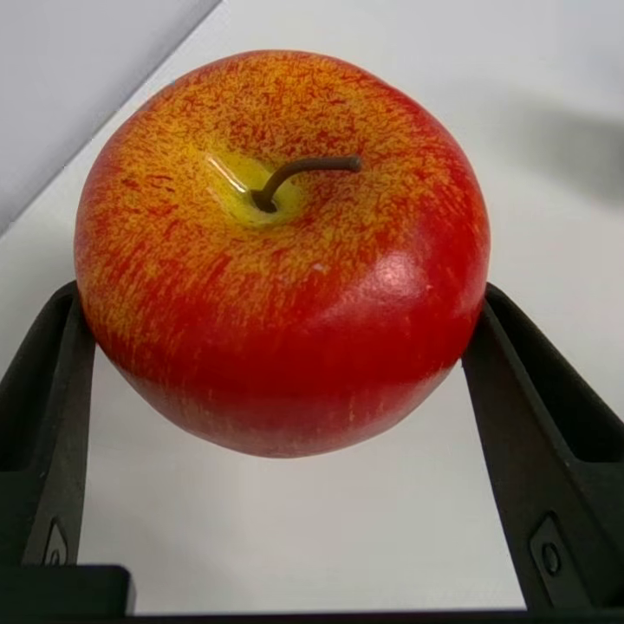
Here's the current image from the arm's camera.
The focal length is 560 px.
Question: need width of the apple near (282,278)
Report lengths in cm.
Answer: 7.4cm

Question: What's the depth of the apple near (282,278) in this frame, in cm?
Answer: 8.5cm

